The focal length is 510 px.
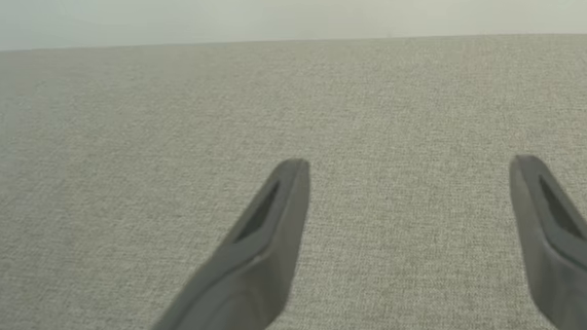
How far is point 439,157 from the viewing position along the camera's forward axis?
0.874 feet

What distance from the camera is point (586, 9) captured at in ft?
1.707

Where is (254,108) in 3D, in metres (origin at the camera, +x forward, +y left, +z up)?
(0.357, 0.025, 0.038)

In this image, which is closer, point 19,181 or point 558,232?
point 558,232

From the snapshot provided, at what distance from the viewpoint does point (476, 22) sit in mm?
576

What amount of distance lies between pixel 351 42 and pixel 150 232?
0.262 metres

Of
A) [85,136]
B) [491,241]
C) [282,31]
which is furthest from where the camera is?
[282,31]

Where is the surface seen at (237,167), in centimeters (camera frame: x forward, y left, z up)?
(30.1, 3.0, -0.1)

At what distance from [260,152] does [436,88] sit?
0.125 meters

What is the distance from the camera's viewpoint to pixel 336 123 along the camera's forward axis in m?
0.318

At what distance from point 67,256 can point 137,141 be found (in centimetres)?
9.6

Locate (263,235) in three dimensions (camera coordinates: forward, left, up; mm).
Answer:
(92, 5, -12)

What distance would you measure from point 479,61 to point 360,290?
0.232 metres

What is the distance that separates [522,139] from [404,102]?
0.087m

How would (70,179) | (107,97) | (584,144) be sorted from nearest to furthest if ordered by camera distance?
(584,144)
(70,179)
(107,97)

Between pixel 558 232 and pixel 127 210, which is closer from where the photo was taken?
pixel 558 232

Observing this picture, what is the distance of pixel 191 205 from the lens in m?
0.282

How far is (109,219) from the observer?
28.8 centimetres

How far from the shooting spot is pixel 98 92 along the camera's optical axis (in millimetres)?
433

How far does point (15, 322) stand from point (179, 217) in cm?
7.8

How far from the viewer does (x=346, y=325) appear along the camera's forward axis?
20.0 centimetres

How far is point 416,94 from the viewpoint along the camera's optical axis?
13.11 inches

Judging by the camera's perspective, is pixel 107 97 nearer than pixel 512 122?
No
